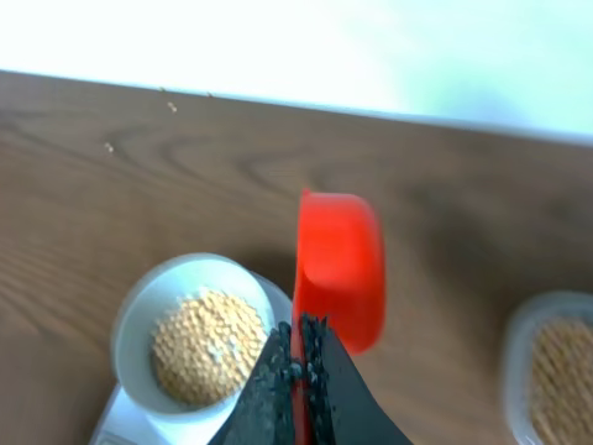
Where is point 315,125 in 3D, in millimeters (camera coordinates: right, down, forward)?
(23, -118, 489)

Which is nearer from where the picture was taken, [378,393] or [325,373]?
[325,373]

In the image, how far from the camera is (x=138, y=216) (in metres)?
0.457

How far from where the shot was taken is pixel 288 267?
399 millimetres

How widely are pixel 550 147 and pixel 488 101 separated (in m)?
0.084

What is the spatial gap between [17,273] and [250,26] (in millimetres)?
375

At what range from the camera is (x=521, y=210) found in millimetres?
395

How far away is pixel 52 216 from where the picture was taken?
0.475m

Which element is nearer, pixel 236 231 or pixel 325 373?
pixel 325 373

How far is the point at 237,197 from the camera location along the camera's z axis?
45.1 centimetres

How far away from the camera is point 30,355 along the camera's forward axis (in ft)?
1.279

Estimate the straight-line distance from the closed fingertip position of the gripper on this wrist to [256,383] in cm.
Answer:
2.2

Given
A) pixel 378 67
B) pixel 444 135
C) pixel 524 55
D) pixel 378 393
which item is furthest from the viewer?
pixel 444 135

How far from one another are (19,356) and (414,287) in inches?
15.40

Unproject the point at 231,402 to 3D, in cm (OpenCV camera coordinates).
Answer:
(-4.5, 12.5, 27.8)

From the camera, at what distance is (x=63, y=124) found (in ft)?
1.831

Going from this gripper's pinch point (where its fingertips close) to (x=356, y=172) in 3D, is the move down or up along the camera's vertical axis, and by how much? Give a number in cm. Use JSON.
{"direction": "up", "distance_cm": 9.0}

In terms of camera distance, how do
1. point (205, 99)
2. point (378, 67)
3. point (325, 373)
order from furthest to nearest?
point (205, 99) > point (378, 67) > point (325, 373)

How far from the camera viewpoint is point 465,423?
0.311 meters

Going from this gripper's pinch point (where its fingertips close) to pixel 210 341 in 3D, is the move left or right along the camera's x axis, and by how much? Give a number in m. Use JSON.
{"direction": "left", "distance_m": 0.068}

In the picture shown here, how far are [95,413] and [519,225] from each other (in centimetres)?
43.0

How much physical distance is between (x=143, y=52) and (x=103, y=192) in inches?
7.48

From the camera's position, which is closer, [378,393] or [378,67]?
[378,393]

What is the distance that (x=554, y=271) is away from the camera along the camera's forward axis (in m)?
0.361

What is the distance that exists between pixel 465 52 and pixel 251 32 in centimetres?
22.2

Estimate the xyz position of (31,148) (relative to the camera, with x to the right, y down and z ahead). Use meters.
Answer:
(-0.365, -0.101, 0.542)

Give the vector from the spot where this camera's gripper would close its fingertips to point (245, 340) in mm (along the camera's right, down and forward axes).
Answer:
(-39, 60, 225)
